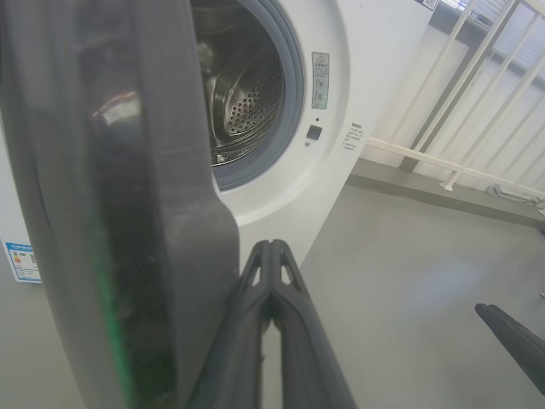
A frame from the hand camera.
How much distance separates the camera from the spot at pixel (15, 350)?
Maybe 47.9 cm.
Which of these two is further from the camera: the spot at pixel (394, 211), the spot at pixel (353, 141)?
The more distant is the spot at pixel (394, 211).
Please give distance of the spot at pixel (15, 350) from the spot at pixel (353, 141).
Around 67.7 cm.
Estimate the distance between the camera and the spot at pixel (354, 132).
Close to 44.5 cm.
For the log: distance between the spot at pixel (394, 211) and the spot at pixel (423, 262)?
roughly 32.1 cm
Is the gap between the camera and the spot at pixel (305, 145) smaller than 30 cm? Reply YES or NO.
NO
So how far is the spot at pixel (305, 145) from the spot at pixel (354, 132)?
Roughly 8.0 cm in a straight line.
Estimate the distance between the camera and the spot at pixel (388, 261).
101.4 cm.
